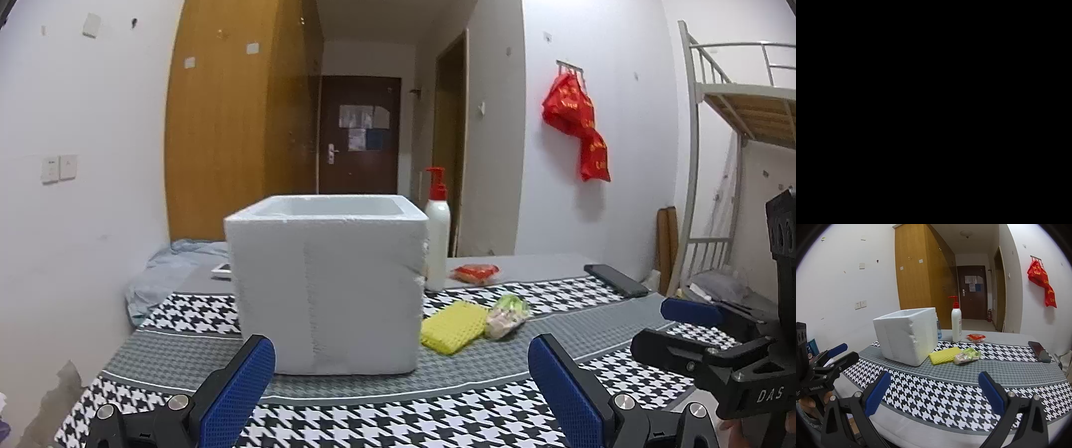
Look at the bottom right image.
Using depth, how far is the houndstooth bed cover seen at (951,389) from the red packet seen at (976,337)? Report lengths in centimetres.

28.1

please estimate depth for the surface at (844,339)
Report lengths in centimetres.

84.3

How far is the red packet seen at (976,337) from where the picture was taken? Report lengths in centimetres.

43.7

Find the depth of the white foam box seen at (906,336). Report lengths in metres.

0.289

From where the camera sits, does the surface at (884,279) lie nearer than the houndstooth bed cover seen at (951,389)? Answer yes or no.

No

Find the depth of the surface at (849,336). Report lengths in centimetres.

91.2

